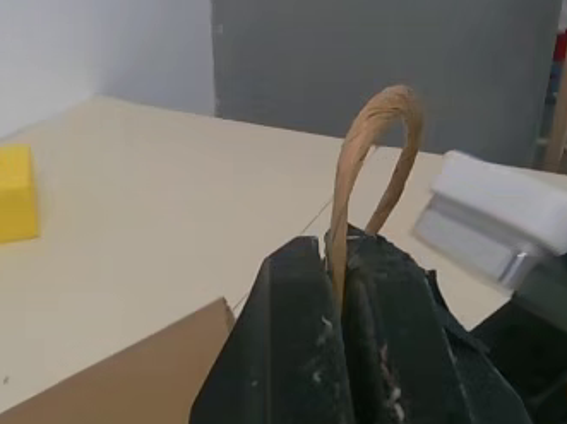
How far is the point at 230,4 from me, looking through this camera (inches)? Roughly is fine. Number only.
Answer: 39
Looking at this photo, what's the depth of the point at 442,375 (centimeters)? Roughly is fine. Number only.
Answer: 6
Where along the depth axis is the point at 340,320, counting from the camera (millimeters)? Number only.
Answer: 71
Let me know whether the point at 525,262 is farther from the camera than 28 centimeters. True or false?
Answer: false
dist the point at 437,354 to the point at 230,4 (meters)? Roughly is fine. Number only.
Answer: 1.00
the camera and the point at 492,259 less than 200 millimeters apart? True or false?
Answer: true
